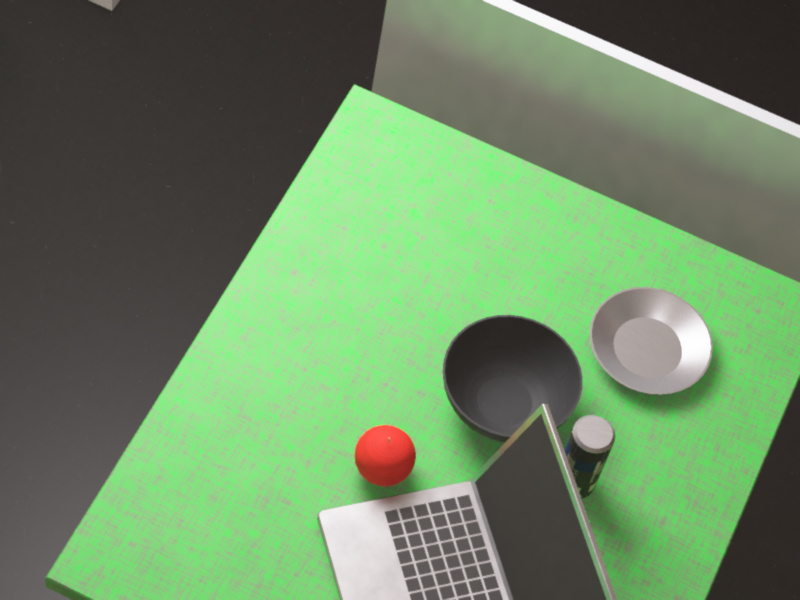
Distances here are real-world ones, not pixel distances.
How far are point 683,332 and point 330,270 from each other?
481 millimetres

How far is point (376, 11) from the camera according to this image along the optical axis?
13.934ft

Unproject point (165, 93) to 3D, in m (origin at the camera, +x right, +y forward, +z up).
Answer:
(-0.454, 4.078, 0.400)

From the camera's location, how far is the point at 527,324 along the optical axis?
8.976 ft

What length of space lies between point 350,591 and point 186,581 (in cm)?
20.0

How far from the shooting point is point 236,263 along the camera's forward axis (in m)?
3.89

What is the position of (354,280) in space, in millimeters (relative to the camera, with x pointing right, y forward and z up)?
(-61, 2817, 26)

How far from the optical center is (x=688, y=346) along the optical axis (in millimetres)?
2814

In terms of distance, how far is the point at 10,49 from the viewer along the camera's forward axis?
4.09 m

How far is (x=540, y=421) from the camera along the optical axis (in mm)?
2537

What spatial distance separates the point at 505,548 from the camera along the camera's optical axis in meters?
2.59

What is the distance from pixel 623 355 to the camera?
279.9 cm

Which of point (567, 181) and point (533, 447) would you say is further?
point (567, 181)

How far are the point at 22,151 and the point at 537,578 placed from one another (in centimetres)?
179.1

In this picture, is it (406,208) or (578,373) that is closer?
(578,373)

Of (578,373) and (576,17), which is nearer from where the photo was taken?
(578,373)

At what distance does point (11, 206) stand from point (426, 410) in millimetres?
1431

